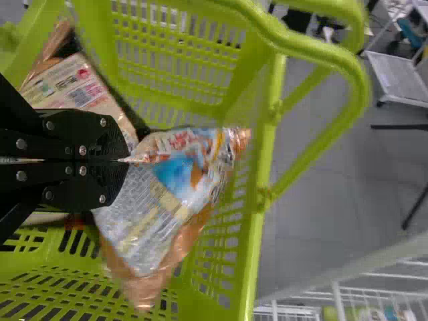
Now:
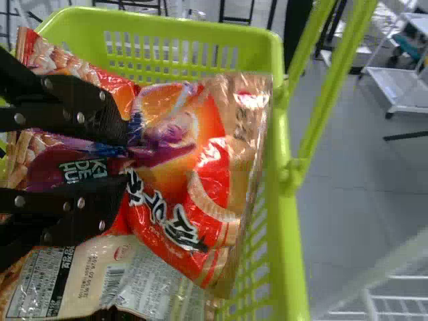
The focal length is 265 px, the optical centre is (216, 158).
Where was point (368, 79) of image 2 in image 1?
[367, 64]
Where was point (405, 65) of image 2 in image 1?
[404, 52]
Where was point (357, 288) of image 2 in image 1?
[328, 280]
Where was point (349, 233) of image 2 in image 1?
[325, 215]
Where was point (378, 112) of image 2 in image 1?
[369, 100]
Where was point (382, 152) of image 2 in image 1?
[367, 140]
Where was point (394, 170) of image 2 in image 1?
[375, 158]
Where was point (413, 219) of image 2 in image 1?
[384, 206]
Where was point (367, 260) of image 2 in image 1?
[338, 240]
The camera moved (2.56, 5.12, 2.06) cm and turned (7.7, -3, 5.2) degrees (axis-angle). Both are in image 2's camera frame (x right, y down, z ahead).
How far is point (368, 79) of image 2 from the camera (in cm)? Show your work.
Match in image 1: (367, 64)
Lens distortion: small
Without the rotation = (367, 64) rotated by (-7.7, 3, -5.2) degrees = (372, 87)
Disparity in y = 87 - 79 = 8 px, too small to triangulate
Estimated depth ≈ 207.8 cm
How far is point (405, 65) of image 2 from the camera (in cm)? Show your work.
Match in image 1: (404, 52)
Lens distortion: small
Without the rotation = (404, 52) rotated by (-7.7, 3, -5.2) degrees = (407, 72)
Disparity in y = 72 - 65 = 7 px, too small to triangulate
Estimated depth ≈ 225.2 cm
